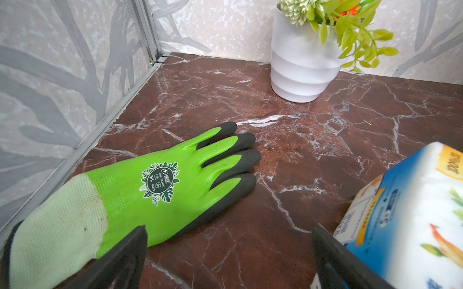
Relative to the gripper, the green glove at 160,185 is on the left.
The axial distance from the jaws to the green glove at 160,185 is 0.070 meters.
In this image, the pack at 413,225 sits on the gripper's right.
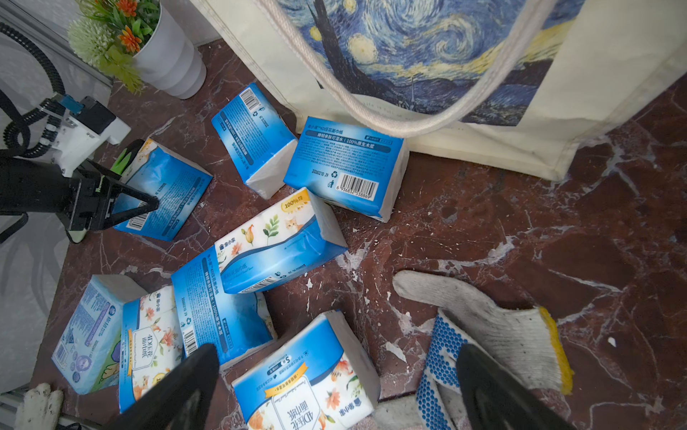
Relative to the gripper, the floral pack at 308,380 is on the left.
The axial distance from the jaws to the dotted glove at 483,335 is 0.113 meters.
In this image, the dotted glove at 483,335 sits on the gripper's right.
